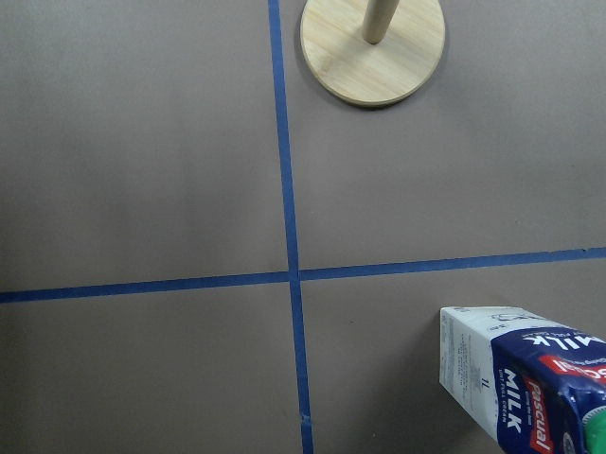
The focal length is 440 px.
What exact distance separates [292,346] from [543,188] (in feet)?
0.881

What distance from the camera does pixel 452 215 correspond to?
0.397 m

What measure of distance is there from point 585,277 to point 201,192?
357 millimetres

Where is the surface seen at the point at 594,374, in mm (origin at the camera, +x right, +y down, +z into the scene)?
(158, 79, 238)

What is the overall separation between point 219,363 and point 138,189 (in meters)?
0.174

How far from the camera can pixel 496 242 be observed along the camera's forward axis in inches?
15.65

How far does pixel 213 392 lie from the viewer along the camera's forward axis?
15.89 inches

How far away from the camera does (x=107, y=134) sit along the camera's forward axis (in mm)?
396

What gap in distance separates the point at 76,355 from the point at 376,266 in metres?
0.286

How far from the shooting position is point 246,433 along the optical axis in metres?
0.405

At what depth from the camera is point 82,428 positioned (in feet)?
1.330

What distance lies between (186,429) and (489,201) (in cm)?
34.6

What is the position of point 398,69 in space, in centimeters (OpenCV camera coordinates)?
(8.2, -13.9, 38.2)

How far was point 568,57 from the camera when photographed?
0.391 metres

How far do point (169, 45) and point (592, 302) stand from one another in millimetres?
446

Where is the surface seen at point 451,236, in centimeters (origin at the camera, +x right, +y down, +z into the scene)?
(13.3, 0.7, 39.7)

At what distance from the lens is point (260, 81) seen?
0.394m

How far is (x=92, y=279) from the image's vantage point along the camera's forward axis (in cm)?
40.1

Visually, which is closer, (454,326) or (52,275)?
(454,326)

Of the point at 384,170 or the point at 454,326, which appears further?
the point at 384,170

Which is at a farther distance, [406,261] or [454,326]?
[406,261]
